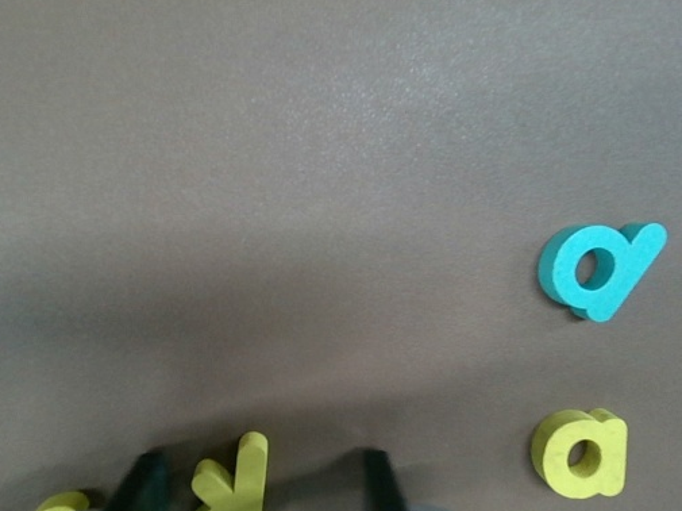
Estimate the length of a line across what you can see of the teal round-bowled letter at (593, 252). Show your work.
Physical size ≈ 2.5 cm
Endpoints: (562, 230), (636, 284)
Apparent size = √((636 − 562)² + (284 − 230)²) = 92 px
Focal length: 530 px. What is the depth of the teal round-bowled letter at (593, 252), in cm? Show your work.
Depth = focal length × physical size / apparent size = 530 × 2.5 / 92 = 14.4 cm
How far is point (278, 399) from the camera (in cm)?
15.0
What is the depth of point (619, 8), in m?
0.140
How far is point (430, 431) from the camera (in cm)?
15.3
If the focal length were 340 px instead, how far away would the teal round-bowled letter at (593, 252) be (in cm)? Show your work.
Depth = focal length × physical size / apparent size = 340 × 2.5 / 92 = 9.2 cm
